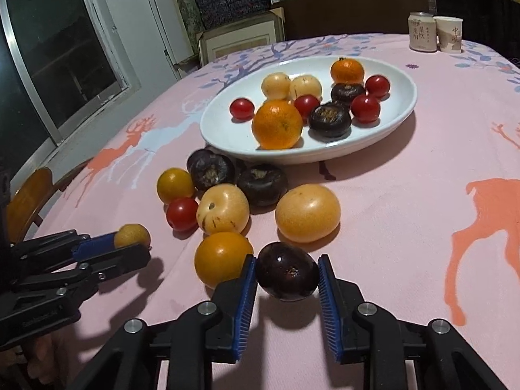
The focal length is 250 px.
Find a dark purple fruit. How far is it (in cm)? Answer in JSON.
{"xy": [287, 276], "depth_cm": 10.5}
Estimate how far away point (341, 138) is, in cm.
23.2
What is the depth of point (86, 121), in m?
0.97
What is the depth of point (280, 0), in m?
1.14
